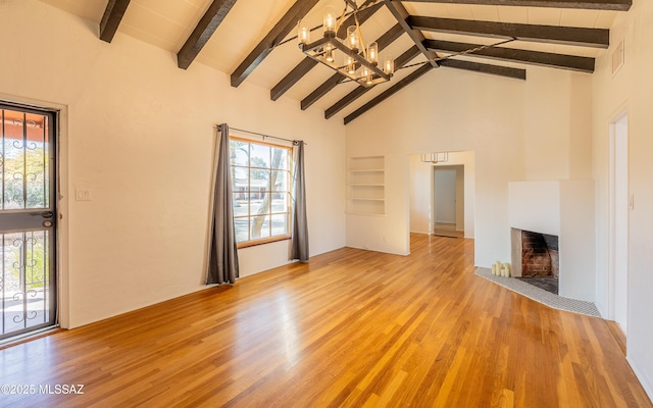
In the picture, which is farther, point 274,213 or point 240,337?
point 274,213

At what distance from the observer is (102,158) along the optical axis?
296 centimetres

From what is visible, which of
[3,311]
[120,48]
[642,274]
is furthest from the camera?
[120,48]

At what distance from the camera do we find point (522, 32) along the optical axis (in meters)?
3.21

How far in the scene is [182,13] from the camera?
3.06m

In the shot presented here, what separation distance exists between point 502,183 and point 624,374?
323 cm

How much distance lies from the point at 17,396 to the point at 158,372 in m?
0.80

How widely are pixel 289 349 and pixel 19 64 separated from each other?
10.9 feet

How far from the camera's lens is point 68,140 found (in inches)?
108

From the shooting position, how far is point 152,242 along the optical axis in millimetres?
3385

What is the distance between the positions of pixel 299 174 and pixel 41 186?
337cm

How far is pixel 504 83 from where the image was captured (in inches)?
189

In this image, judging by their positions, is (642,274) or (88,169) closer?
(642,274)

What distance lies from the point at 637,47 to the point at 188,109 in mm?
4342

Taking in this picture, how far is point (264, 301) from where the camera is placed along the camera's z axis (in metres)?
3.47

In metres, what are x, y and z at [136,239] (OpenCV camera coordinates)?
(-2.11, 0.39, 3.23)

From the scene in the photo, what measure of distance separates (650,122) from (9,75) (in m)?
4.85

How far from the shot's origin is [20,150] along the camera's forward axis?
2604 mm

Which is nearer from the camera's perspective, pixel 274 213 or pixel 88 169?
pixel 88 169

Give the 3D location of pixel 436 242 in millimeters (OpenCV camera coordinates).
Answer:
(2750, 959, 7309)

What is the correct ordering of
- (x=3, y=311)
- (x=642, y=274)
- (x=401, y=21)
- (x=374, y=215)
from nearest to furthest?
1. (x=642, y=274)
2. (x=3, y=311)
3. (x=401, y=21)
4. (x=374, y=215)

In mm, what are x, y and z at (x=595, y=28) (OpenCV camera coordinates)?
(2631, -1723, 2854)

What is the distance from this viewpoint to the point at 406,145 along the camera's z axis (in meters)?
5.85
